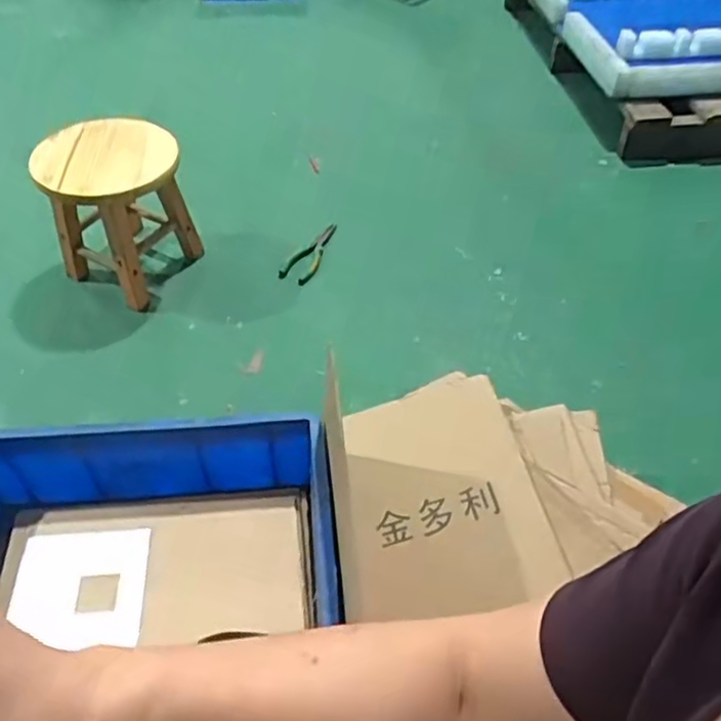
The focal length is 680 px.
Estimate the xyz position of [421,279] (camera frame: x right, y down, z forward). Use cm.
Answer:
(12.9, -17.3, 144.2)

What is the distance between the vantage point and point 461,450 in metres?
0.97

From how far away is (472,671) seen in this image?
1.255ft

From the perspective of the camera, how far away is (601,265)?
148.2 cm

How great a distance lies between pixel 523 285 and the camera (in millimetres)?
1380

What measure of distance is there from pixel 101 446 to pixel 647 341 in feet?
3.59

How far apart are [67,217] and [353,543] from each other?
0.80 meters

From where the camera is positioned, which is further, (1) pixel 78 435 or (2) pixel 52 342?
(2) pixel 52 342

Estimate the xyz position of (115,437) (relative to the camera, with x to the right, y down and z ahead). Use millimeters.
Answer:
(-326, 103, 896)

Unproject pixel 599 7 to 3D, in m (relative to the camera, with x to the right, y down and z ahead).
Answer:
(0.643, -0.949, 1.840)

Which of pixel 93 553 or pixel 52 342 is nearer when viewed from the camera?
pixel 93 553

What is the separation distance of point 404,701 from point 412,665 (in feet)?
0.06

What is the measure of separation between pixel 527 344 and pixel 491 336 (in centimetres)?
7.9

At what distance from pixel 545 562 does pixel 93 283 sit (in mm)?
1061

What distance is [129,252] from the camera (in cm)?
126.9

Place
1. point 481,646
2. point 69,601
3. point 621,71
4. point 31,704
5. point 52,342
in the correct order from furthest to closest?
1. point 621,71
2. point 52,342
3. point 69,601
4. point 481,646
5. point 31,704

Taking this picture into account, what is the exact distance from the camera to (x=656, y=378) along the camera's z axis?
1399 millimetres

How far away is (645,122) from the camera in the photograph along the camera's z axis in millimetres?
1576

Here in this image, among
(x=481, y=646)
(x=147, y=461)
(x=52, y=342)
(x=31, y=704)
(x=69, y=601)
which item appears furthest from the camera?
(x=52, y=342)

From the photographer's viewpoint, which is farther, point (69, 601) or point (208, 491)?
point (208, 491)

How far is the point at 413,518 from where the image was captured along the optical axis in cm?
93.8

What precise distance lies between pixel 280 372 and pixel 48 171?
56.5 centimetres

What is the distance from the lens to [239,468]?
3.169ft
